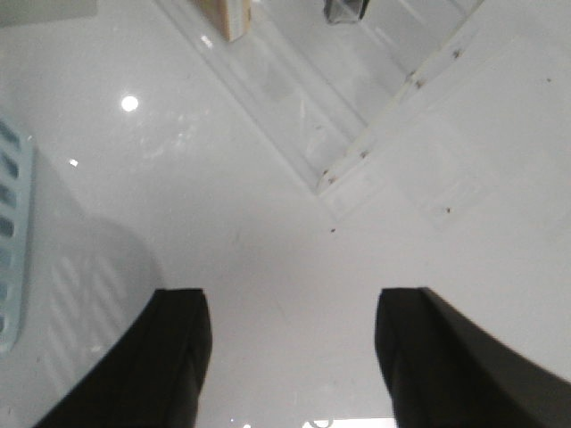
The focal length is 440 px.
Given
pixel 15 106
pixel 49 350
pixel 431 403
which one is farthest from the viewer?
pixel 15 106

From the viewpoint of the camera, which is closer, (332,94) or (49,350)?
(49,350)

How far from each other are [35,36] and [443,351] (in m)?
0.398

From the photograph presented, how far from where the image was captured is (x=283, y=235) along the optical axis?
32.4cm

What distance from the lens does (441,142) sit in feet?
1.140

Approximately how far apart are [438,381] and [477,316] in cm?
25.9

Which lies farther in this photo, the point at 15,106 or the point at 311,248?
the point at 15,106

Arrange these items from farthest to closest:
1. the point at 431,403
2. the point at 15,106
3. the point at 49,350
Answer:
the point at 15,106 → the point at 49,350 → the point at 431,403

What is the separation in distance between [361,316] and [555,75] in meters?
0.259

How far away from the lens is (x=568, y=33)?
381 mm

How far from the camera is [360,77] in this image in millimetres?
362

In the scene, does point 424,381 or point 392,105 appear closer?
point 424,381

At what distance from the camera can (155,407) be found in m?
0.073

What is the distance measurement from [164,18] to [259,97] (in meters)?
0.108

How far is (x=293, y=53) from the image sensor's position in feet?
1.203

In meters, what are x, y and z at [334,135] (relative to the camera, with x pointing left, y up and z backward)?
(-0.041, 0.054, -0.347)

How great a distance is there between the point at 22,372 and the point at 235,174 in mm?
195

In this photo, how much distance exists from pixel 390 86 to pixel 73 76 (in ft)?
0.837

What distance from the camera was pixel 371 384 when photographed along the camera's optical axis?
298mm

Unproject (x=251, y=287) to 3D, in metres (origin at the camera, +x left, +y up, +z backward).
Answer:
(0.023, -0.060, -0.313)

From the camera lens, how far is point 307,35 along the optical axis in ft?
1.219

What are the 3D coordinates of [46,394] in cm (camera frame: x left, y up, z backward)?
(15.4, -12.5, -28.9)

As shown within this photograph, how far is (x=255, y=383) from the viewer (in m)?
0.296
